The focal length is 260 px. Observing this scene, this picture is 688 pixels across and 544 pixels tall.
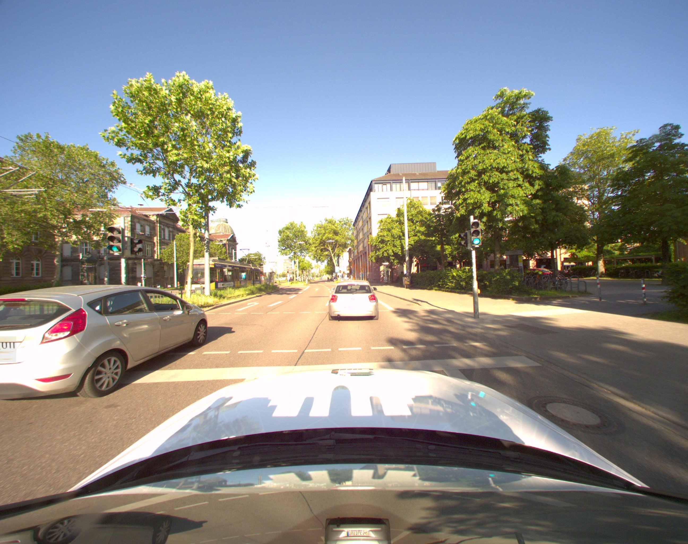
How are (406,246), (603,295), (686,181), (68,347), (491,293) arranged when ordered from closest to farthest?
(68,347), (603,295), (491,293), (686,181), (406,246)

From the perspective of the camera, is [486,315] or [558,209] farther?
[558,209]

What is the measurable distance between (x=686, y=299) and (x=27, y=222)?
4471 centimetres

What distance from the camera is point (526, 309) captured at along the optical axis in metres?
9.95

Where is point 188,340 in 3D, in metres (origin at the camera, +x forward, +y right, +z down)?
(5.43, -3.38, 1.45)

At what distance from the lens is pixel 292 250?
55.6m

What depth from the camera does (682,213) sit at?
14618 millimetres

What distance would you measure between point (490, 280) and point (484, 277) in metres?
2.44

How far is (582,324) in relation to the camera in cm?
693

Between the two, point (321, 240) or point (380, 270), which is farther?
point (321, 240)

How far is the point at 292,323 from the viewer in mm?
8865

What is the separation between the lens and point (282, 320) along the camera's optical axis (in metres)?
9.68

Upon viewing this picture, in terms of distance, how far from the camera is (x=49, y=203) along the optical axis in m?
24.5

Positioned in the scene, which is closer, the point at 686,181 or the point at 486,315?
the point at 486,315

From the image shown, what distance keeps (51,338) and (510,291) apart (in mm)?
15767

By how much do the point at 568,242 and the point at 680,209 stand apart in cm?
760

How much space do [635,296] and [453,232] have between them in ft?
28.5

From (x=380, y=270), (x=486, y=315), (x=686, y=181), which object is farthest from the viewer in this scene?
(x=380, y=270)

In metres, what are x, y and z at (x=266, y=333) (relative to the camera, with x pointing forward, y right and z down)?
(7.45, -2.38, 1.79)

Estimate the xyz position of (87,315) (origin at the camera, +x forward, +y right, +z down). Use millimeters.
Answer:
(3334, -3390, 579)

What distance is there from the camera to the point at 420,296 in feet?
58.2

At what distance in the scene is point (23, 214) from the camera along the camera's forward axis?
23965 millimetres

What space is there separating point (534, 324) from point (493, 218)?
28.4 ft
